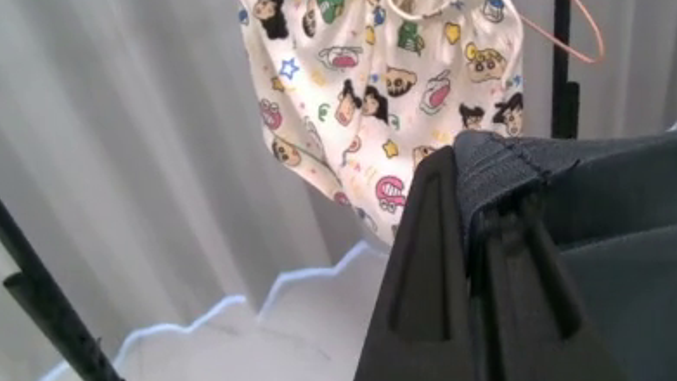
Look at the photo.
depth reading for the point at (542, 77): 149 cm.
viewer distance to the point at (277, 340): 146 cm.
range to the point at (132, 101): 122 cm.
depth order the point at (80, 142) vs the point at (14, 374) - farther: The point at (14, 374).
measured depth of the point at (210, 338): 151 cm.
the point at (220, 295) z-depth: 157 cm.
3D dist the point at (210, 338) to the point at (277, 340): 19 cm.
